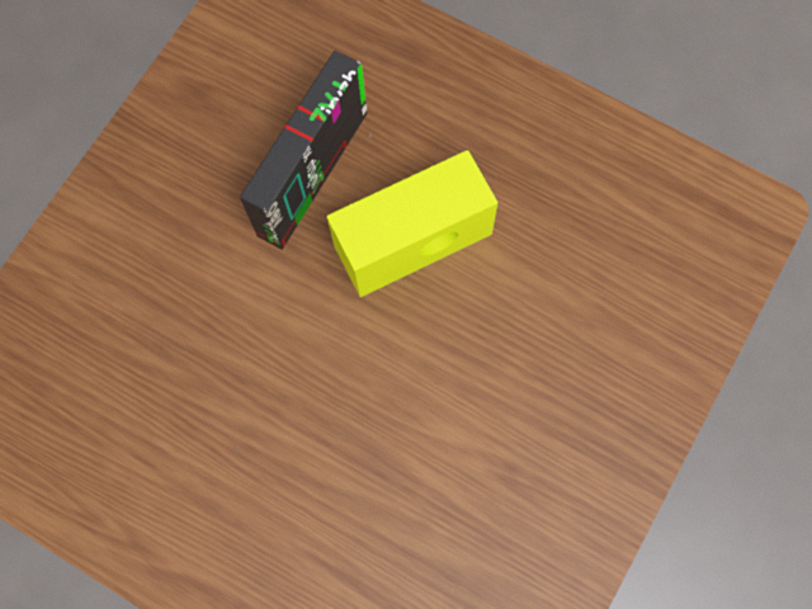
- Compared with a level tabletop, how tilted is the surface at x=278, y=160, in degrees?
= 0
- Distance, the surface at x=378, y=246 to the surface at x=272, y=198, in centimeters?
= 6.1
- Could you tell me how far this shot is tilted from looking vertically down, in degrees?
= 17
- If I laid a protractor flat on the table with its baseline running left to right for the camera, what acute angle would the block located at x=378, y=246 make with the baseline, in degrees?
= 27
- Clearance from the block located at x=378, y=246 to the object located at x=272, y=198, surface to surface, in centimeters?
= 2.5
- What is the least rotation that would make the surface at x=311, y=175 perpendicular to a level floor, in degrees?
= 0
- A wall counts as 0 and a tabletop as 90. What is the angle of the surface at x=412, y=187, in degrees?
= 90
